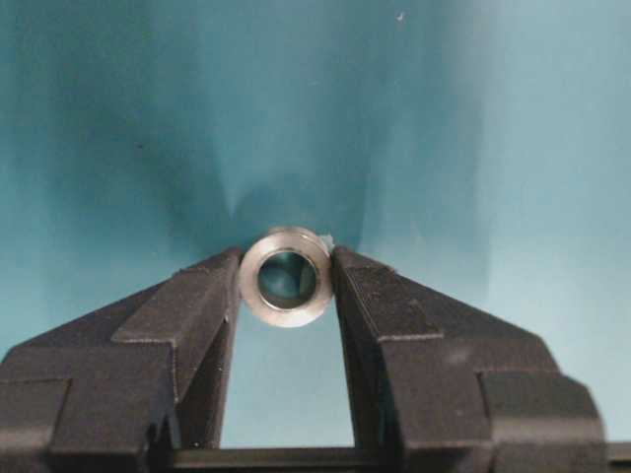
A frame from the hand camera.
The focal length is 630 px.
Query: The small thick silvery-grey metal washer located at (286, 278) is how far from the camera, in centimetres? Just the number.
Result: 15.4
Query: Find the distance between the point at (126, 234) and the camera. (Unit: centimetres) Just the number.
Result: 14.6
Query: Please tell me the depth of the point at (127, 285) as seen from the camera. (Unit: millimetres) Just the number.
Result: 148
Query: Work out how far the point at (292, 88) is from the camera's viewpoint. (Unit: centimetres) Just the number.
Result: 14.2
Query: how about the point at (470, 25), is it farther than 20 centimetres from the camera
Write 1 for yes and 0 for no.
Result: 0
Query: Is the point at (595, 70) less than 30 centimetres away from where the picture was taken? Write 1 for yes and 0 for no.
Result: 1
